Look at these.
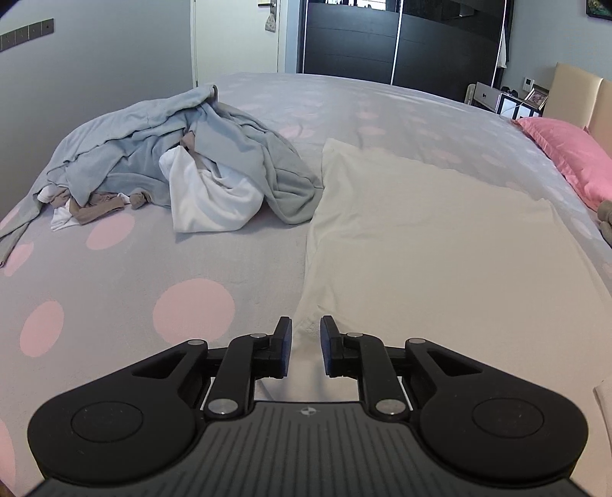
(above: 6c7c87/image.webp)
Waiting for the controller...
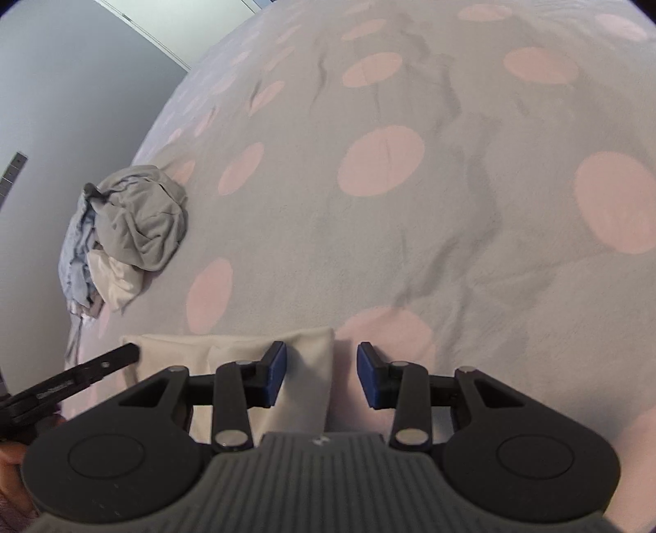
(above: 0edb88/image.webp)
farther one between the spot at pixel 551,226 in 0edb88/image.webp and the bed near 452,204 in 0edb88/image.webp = bed near 452,204 in 0edb88/image.webp
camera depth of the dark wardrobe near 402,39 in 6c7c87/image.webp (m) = 1.716
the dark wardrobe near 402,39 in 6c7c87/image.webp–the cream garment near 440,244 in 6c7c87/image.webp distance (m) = 2.304
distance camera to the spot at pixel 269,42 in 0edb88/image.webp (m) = 0.548
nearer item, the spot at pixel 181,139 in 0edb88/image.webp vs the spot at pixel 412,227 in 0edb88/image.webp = spot at pixel 412,227 in 0edb88/image.webp
